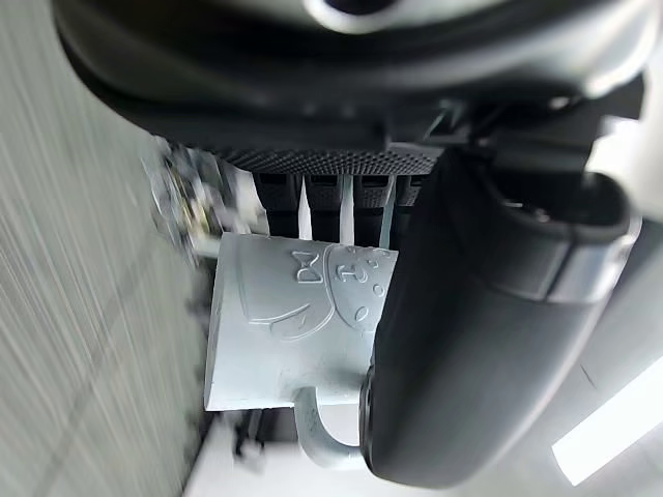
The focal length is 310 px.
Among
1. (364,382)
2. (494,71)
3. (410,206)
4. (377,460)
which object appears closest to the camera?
(494,71)

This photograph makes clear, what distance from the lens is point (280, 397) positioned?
108mm

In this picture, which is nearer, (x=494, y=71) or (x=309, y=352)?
(x=494, y=71)

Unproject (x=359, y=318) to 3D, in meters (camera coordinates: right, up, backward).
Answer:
(0.005, -0.020, -0.113)

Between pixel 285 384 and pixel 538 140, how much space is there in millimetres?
100

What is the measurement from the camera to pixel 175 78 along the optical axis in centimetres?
4.6

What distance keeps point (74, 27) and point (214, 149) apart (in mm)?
28

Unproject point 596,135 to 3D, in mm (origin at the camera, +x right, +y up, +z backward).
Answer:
(36, 19, -45)

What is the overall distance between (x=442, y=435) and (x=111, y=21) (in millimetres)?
87

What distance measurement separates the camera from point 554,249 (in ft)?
0.142

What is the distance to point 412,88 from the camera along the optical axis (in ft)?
0.146

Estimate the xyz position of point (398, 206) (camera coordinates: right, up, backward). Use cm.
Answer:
(2.2, 2.3, -12.7)

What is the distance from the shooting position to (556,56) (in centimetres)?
3.9

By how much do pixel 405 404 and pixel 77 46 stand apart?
80mm

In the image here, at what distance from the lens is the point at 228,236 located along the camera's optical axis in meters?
0.116

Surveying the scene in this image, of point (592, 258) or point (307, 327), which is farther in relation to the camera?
point (307, 327)

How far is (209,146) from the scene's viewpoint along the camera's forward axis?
6.1 centimetres

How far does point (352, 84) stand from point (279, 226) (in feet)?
0.344

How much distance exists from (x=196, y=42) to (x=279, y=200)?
88 mm

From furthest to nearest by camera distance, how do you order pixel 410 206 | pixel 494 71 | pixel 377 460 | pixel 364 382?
pixel 410 206
pixel 364 382
pixel 377 460
pixel 494 71

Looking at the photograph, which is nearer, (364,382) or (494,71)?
(494,71)

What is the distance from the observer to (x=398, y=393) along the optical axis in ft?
0.203

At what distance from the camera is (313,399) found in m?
0.107
